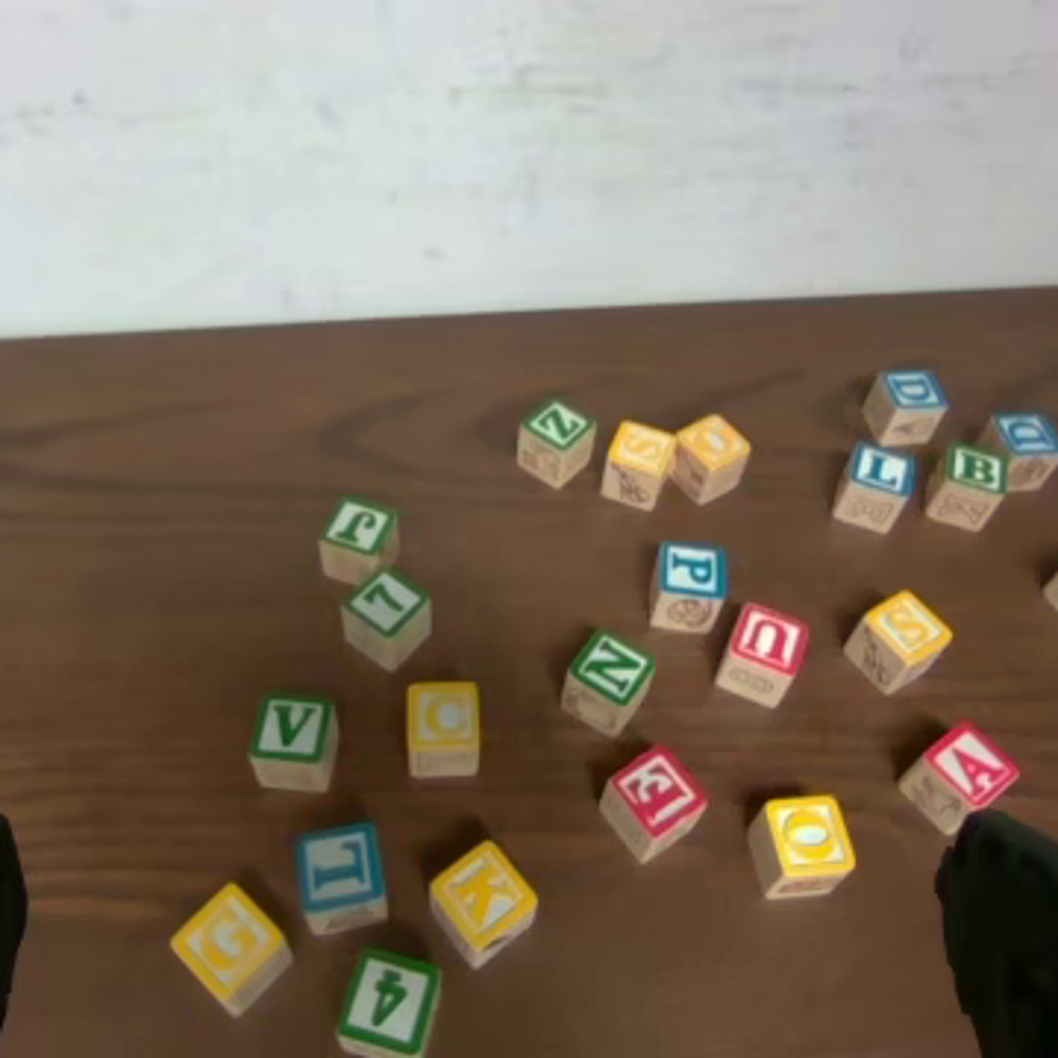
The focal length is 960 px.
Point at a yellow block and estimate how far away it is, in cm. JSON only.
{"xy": [227, 938], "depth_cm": 34.2}
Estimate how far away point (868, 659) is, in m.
0.44
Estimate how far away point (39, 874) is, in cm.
38.3
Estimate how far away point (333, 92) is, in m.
0.48
